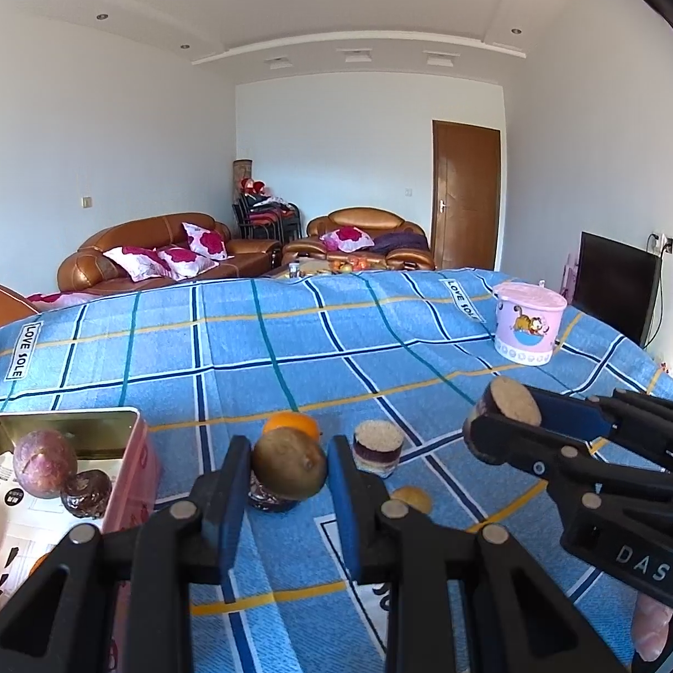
With focus locked on the purple fruit near (44,460), does the brownish kiwi-like fruit near (290,467) sit behind the focus or in front of the focus? In front of the focus
If a hook dragged the purple fruit near (44,460) horizontally until it lined up with the picture's centre, would it move right or left? Right
If someone meant to list the purple fruit near (44,460) and the brownish kiwi-like fruit near (290,467) from right to left but mistakenly went left to right, which would they name first, the purple fruit near (44,460) or the brownish kiwi-like fruit near (290,467)? The purple fruit
